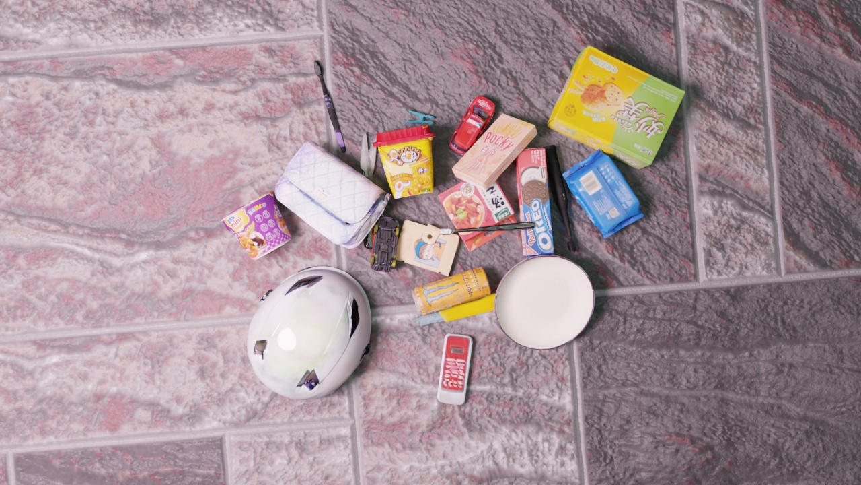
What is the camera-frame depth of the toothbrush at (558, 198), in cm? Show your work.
Edges: (548, 145), (572, 251)
True size parallel to the image plane ≈ 21.3 cm
Apparent size = √((572 − 548)² + (251 − 145)²) = 109 px
Focal length ≈ 620 px
Distance from the camera = focal length × true size ÷ apparent size = 620 × 21.3 ÷ 109 = 121.2 cm
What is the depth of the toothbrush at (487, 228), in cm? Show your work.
Edges: (439, 232), (535, 224)
True size parallel to the image plane ≈ 18.1 cm
Apparent size = √((535 − 439)² + (232 − 224)²) = 96 px
Distance from the camera = focal length × true size ÷ apparent size = 620 × 18.1 ÷ 96 = 116.9 cm
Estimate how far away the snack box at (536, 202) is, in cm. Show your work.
Edges: (530, 148), (539, 255)
True size parallel to the image plane ≈ 20.7 cm
Apparent size = √((539 − 530)² + (255 − 148)²) = 107 px
Distance from the camera = focal length × true size ÷ apparent size = 620 × 20.7 ÷ 107 = 119.9 cm
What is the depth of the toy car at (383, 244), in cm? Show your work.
Edges: (388, 216), (381, 271)
True size parallel to the image plane ≈ 10.7 cm
Apparent size = √((388 − 381)² + (271 − 216)²) = 55 px
Distance from the camera = focal length × true size ÷ apparent size = 620 × 10.7 ÷ 55 = 120.6 cm
